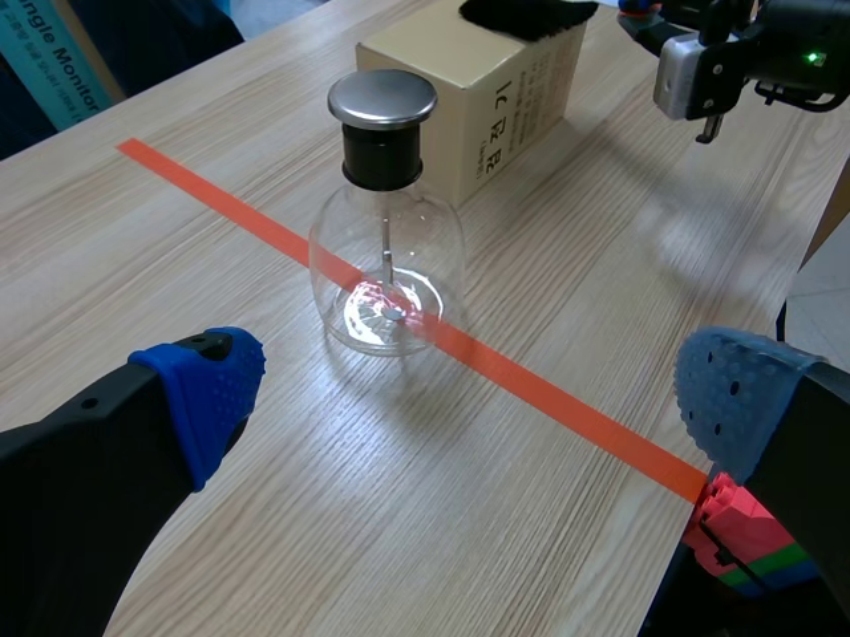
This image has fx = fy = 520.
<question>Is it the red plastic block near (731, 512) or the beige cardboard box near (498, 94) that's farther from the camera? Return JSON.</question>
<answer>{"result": "beige cardboard box"}</answer>
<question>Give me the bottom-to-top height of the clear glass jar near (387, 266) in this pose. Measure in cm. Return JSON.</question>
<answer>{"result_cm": 10.4}</answer>
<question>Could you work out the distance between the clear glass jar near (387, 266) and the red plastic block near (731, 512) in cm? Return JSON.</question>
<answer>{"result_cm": 21.5}</answer>
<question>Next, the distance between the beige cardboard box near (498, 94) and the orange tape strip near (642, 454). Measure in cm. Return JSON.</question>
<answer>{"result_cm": 26.0}</answer>
